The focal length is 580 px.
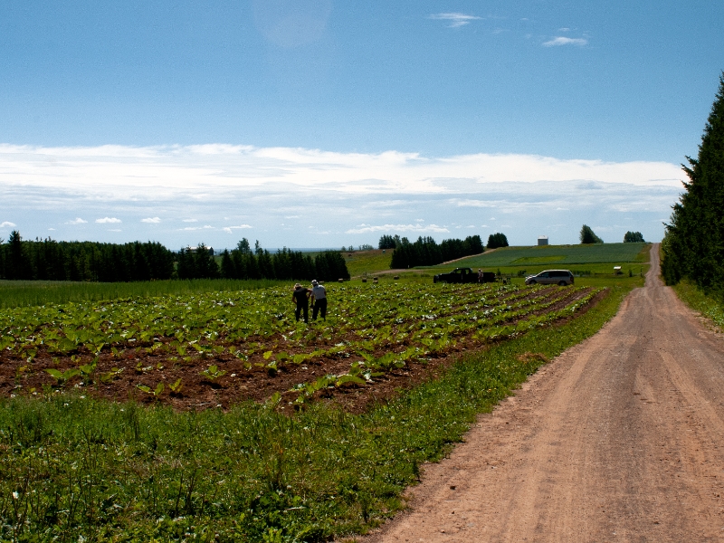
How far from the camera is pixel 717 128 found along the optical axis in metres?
32.2

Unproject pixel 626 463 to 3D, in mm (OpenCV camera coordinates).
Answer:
(3251, 2362, 7148)

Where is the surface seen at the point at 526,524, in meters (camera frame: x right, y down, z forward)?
(1.58, 2.43, 5.59)

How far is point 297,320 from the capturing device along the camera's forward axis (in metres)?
23.0

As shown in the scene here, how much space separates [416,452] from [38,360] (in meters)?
11.8

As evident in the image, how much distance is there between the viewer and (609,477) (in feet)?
22.0

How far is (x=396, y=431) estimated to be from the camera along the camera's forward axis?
28.1ft

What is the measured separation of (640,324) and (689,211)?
2151cm

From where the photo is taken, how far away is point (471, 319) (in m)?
25.6

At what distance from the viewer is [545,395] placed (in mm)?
11391

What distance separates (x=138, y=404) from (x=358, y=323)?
13691 mm

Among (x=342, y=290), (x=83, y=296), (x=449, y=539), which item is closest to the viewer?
(x=449, y=539)

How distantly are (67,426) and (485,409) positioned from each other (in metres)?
6.65

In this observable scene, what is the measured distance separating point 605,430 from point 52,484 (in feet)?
24.2

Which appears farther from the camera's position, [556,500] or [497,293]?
[497,293]

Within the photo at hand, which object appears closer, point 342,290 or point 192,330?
point 192,330

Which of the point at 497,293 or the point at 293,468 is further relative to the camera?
the point at 497,293

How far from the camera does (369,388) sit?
11883 mm

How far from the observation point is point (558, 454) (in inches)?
301

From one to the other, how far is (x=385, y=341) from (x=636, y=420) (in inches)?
376

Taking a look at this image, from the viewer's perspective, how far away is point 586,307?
111 ft

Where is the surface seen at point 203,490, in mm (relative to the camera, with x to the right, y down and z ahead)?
(-1688, 2323, 6188)

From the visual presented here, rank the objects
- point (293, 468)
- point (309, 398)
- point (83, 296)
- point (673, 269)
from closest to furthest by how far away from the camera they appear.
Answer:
point (293, 468), point (309, 398), point (83, 296), point (673, 269)
